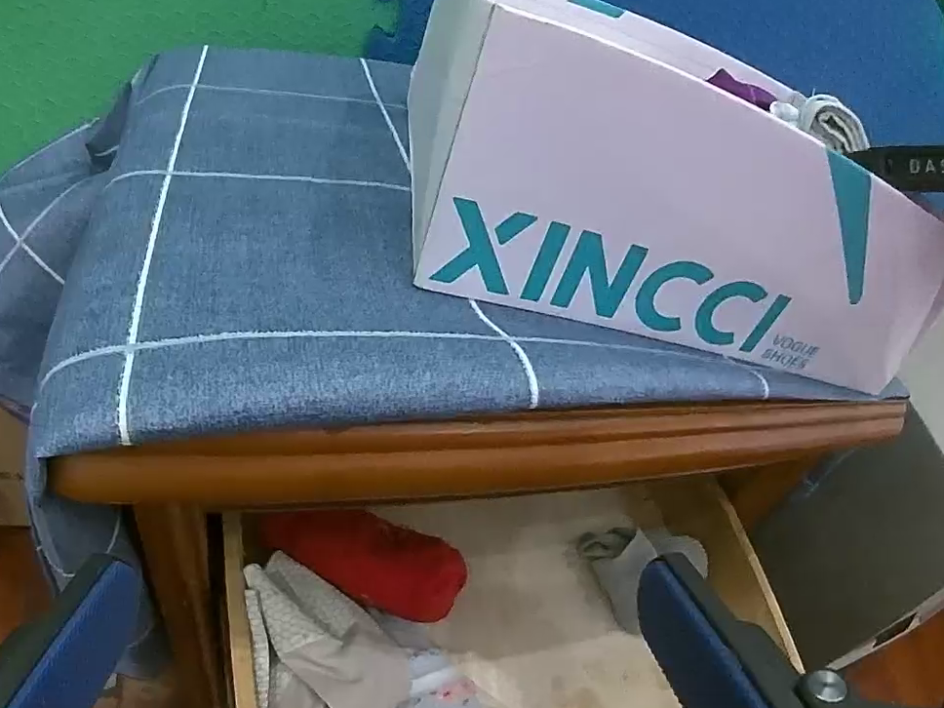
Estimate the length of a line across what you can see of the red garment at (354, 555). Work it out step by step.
True size ≈ 13.1 cm
Edges: (256, 518), (459, 594)
Apparent size = sqrt((459 - 256)^2 + (594 - 518)^2) = 217 px
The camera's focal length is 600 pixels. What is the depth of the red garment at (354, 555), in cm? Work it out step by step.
Distance from the camera = focal length * true size / apparent size = 600 * 13.1 / 217 = 36.2 cm
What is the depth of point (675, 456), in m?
0.223
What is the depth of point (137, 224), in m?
0.228
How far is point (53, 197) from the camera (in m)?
0.408
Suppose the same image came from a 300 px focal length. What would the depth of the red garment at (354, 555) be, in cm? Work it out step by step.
Distance from the camera = focal length * true size / apparent size = 300 * 13.1 / 217 = 18.1 cm
